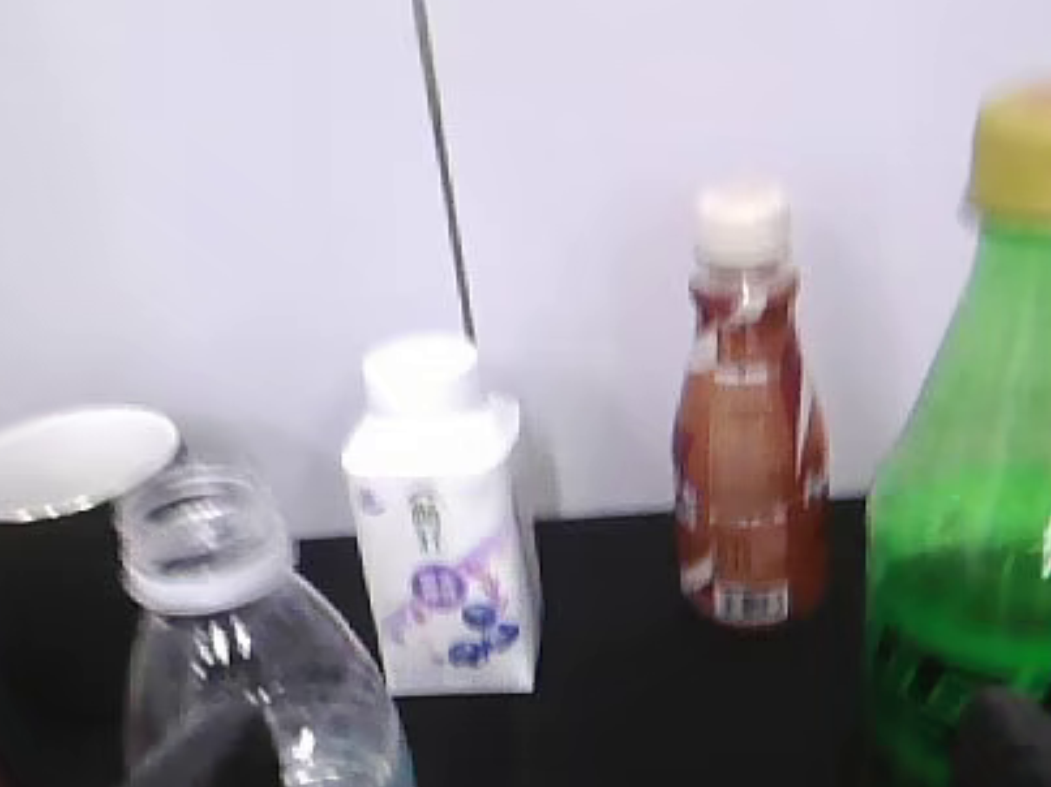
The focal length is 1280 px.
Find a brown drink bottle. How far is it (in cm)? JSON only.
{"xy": [747, 491], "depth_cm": 43.0}
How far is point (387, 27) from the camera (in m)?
0.442
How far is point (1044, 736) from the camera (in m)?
0.107
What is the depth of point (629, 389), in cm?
52.3
